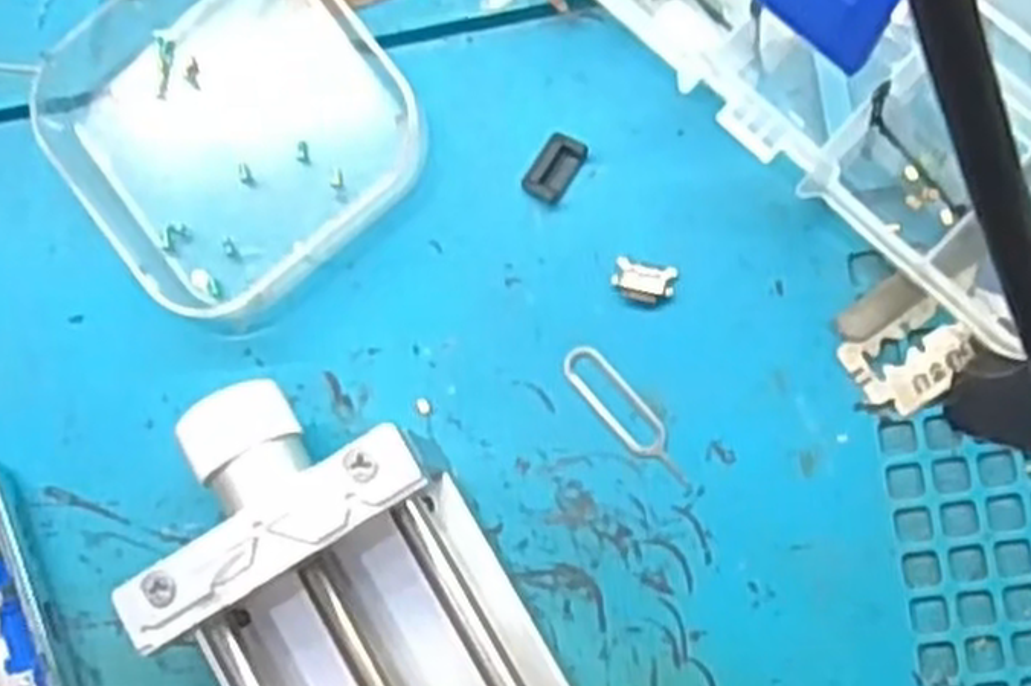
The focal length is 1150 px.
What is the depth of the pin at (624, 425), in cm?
21.6
